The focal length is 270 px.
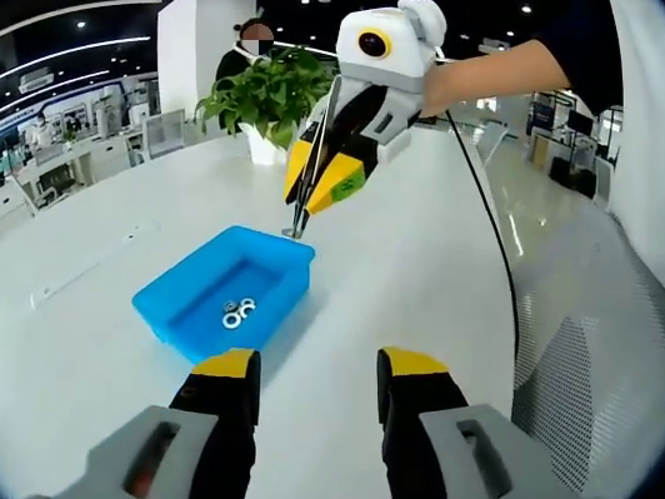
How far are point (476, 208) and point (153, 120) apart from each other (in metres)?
2.553

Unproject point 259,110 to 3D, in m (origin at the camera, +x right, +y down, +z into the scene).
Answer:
(-0.176, -0.339, 0.565)

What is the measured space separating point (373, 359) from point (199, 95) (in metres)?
3.290

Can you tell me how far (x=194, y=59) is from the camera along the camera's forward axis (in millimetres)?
2133

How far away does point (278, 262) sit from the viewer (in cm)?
30.9

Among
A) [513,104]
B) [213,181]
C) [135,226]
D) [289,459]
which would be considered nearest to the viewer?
[289,459]

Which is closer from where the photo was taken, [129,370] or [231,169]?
[129,370]

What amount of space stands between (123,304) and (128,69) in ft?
21.107

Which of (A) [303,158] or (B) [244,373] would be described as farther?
(A) [303,158]

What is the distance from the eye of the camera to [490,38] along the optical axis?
320.9 centimetres

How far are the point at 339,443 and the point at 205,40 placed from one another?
3552 millimetres

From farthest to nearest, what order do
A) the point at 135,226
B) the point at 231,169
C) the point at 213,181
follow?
the point at 231,169
the point at 213,181
the point at 135,226

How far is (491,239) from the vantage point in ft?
1.336

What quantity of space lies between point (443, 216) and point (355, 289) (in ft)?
0.875

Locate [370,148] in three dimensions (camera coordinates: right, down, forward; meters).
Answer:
(0.027, -0.070, 0.174)

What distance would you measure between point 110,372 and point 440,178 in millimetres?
780

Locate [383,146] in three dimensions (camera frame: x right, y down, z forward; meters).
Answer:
(0.037, -0.072, 0.175)

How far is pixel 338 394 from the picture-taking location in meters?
0.198

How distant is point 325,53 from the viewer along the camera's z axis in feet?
14.351

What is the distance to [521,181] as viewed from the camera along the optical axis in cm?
321.2

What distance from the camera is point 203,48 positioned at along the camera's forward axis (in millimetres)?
2132

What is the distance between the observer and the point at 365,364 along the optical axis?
8.81 inches

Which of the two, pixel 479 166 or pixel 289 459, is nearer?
pixel 289 459
